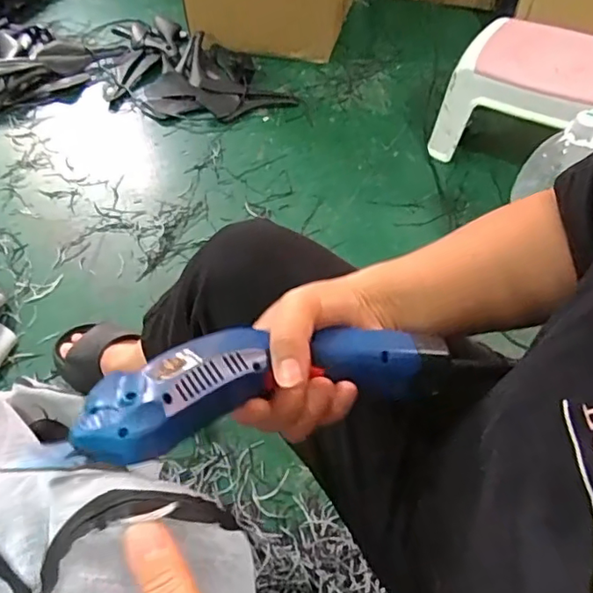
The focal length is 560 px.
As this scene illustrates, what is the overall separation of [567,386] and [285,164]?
95.6 centimetres

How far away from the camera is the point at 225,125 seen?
3.992 feet

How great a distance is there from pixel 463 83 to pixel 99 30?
0.969 meters

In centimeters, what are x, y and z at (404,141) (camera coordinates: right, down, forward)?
(22.4, -32.5, 118.0)

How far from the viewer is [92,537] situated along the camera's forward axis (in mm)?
233

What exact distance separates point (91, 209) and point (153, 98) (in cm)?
34.1

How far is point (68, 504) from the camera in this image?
9.53 inches

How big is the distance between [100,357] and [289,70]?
873 mm

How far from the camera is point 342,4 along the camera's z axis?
1.307 meters

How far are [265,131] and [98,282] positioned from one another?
1.616 ft

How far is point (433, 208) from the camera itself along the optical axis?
106.9 centimetres

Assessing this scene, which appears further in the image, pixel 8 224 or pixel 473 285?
pixel 8 224

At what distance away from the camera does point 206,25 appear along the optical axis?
131.4 cm

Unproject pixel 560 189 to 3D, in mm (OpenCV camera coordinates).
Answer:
(180, -74, 394)

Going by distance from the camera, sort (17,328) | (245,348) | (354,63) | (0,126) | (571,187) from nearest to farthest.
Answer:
1. (245,348)
2. (571,187)
3. (17,328)
4. (0,126)
5. (354,63)

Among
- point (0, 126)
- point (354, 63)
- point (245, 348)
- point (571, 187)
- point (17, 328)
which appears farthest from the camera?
point (354, 63)

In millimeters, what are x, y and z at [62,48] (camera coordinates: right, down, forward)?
(-579, -614, 1326)

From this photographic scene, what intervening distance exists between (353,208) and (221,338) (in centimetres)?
79.0

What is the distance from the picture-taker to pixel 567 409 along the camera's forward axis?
0.849ft

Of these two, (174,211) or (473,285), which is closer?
(473,285)

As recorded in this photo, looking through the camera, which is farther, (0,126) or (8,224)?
(0,126)

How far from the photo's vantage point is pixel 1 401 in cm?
76.4

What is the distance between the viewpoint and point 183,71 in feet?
4.279
